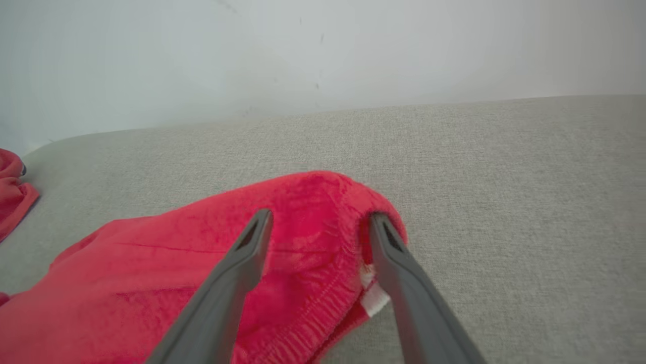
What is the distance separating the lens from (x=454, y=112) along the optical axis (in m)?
0.24

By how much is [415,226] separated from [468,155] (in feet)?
0.27

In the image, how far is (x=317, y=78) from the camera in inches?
20.06

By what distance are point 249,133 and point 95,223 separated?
17.1 cm

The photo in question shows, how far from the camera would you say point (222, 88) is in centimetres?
56.2

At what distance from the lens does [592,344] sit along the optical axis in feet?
0.37

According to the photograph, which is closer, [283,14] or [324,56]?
[283,14]

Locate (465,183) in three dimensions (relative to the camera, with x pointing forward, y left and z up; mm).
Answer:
(184, -107, -2)

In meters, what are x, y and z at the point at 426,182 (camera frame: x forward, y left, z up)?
(0.191, -0.081, -0.001)

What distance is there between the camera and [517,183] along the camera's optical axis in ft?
0.58

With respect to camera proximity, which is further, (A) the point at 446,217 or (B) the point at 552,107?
(B) the point at 552,107

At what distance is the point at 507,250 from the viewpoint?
0.15 metres

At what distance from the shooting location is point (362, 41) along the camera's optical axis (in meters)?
0.44

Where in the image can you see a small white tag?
(373, 299)

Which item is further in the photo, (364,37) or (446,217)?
(364,37)

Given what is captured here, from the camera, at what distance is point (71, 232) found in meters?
0.23

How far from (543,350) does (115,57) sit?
2.600 ft

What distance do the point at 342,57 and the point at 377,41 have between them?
0.07 m
